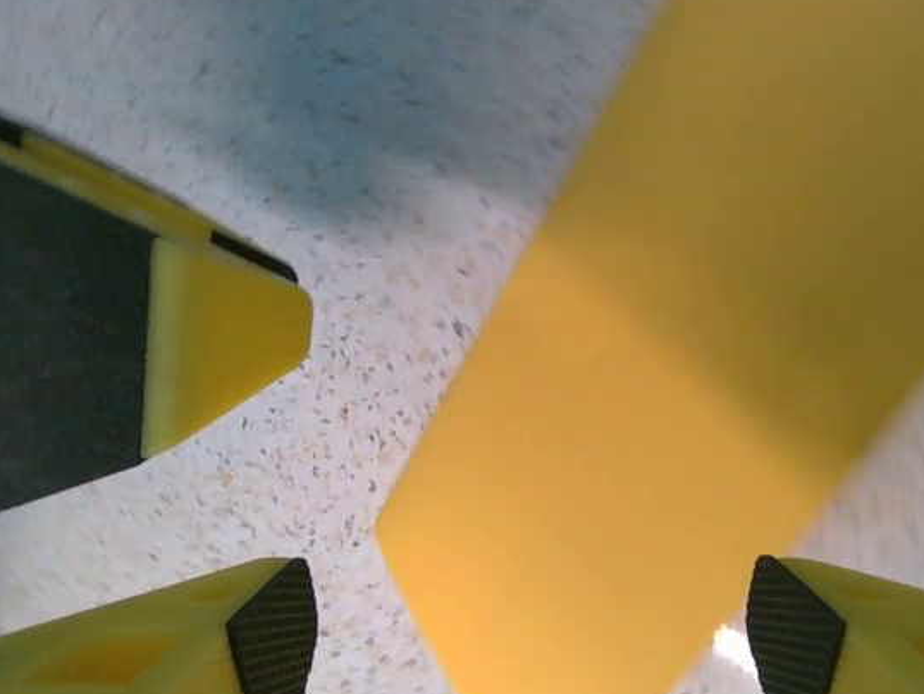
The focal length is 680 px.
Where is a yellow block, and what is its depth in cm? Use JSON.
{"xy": [819, 166], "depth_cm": 14.7}
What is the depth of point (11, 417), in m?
0.096
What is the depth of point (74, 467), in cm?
10.1
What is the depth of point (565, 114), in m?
0.174
